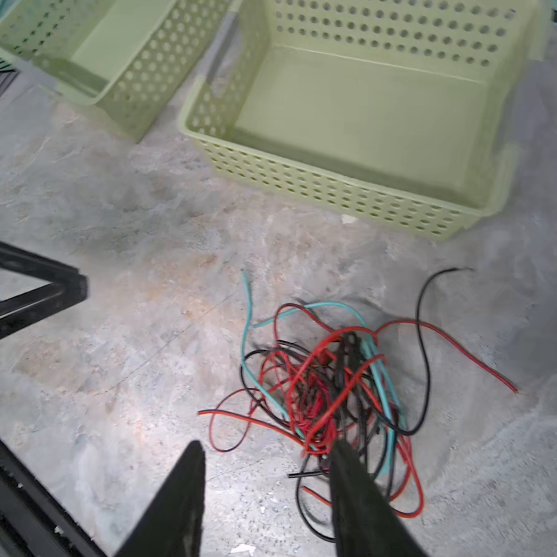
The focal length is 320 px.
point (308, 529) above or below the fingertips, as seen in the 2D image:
below
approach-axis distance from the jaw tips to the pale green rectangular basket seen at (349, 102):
36.7 centimeters
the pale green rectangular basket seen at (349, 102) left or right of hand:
right
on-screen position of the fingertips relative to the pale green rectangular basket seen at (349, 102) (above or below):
below
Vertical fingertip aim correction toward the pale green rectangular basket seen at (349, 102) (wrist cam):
up
